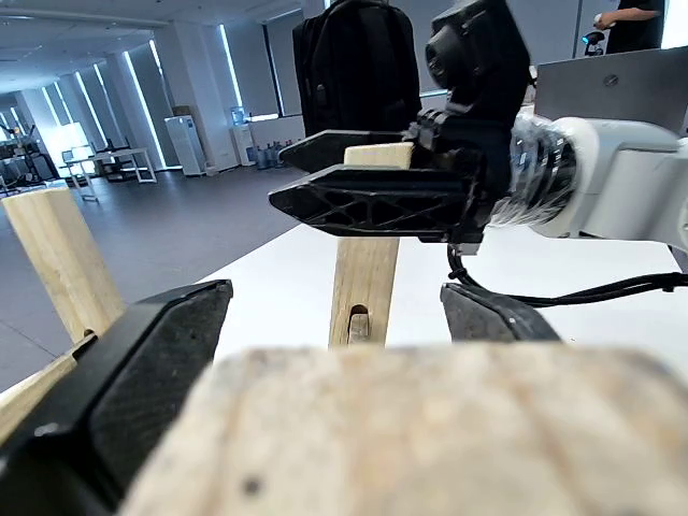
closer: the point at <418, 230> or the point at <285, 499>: the point at <285, 499>
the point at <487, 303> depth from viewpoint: 0.076 metres
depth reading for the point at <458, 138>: 0.143 metres
